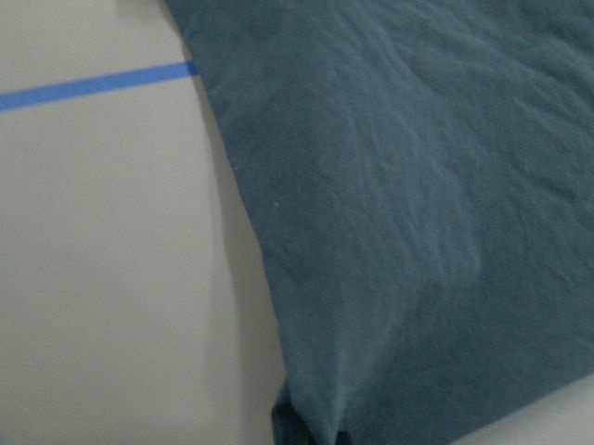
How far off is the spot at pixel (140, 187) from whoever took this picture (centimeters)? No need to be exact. around 20 cm
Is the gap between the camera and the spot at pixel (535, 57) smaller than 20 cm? no
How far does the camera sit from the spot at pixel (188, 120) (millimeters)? around 218 mm
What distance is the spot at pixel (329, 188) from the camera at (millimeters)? around 195 mm
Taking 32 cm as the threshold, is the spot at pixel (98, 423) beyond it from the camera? no
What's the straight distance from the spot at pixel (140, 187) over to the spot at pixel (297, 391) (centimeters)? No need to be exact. around 12 cm
